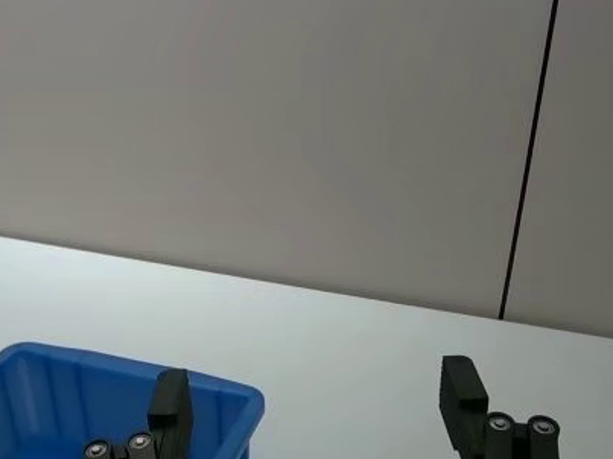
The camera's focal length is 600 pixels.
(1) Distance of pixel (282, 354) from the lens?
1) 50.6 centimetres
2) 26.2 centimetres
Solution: 1
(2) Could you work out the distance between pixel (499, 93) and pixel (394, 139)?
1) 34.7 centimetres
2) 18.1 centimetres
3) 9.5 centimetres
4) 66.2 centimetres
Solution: 3
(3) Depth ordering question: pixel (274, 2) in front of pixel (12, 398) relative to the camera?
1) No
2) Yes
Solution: 1
